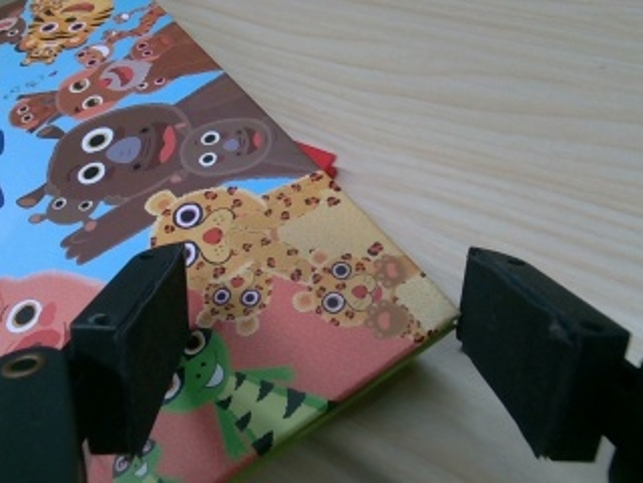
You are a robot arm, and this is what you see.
[request] Let me know the depth of the surface at (455,39). Measure in millimetres. Leave out the unit.
[reply] 204
[request] Could you figure out which of the surface at (316,383) and the surface at (228,145) is farther away?
[reply] surface at (228,145)
[request] At which pixel can you see the cover, and how far away, in millimetres?
[reply] (59,151), 159mm
